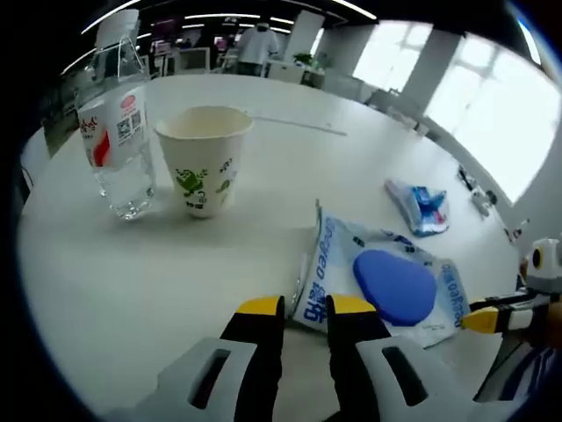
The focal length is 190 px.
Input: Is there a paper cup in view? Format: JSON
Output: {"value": true}
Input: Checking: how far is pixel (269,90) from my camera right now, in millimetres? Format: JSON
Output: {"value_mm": 522}
